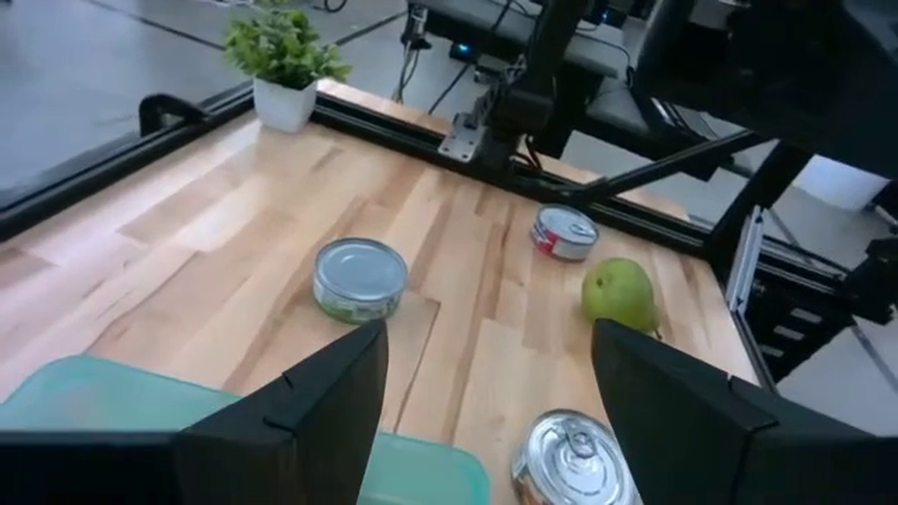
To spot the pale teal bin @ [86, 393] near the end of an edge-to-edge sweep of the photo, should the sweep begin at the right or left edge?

right

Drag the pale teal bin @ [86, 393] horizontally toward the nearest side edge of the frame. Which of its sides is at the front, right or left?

left

